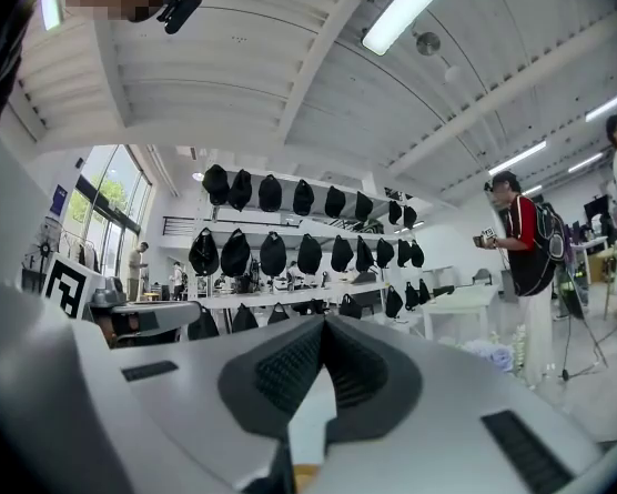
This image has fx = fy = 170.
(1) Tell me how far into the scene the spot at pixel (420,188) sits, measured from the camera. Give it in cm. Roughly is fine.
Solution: 276 cm.
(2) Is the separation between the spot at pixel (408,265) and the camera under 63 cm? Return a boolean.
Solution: False
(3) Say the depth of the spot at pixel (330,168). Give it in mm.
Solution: 2118 mm.
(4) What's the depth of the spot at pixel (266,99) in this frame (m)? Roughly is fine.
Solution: 1.34 m.
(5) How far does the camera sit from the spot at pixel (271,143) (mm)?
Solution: 1756 mm.
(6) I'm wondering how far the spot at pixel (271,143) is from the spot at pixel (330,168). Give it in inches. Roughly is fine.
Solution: 33 in.
